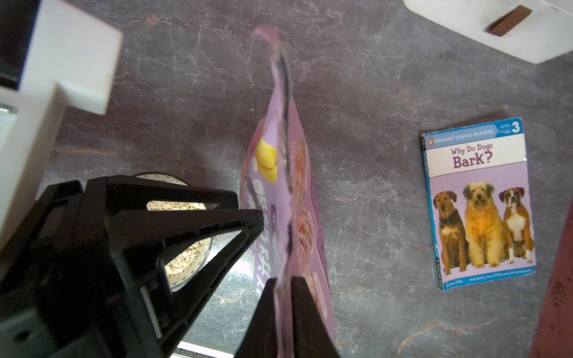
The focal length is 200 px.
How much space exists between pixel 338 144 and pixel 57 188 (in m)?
0.281

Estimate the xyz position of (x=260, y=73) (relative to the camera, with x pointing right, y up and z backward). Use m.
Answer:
(-0.031, 0.132, -0.280)

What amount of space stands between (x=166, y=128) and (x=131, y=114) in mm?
46

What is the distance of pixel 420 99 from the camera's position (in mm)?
310

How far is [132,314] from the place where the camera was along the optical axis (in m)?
0.079

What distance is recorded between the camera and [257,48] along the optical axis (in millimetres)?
279

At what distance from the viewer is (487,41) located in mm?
315

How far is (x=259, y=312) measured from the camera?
0.234ft

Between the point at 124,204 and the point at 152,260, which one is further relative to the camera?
the point at 124,204

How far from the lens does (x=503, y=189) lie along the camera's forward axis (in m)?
0.309

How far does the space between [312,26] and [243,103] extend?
0.476ft

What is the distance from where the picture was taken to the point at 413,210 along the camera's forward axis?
310 mm

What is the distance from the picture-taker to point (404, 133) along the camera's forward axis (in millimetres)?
308

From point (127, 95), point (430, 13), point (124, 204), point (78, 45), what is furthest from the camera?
point (430, 13)

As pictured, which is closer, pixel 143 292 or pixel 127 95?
pixel 143 292

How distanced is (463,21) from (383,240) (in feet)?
1.070

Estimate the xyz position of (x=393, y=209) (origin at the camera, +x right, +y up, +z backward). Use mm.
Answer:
(169, -49, -306)

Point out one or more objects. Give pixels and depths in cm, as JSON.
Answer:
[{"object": "book", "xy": [477, 201], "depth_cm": 31.1}]
